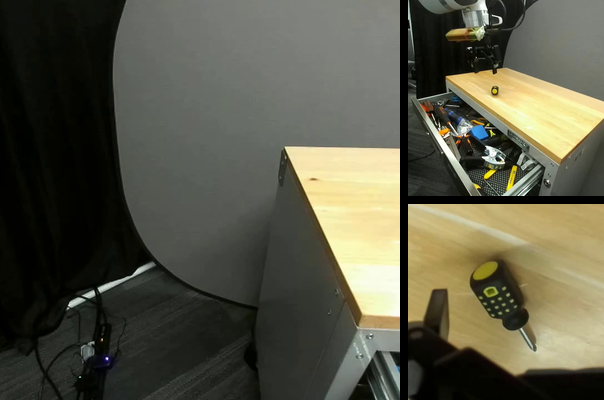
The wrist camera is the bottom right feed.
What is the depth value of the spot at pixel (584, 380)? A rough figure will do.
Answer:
9 cm
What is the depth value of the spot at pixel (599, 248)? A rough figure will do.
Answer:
24 cm
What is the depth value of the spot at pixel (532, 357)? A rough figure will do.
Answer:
30 cm
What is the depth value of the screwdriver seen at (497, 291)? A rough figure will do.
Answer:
23 cm
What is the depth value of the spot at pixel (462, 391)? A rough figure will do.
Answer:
9 cm
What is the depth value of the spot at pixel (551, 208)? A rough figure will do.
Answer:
22 cm
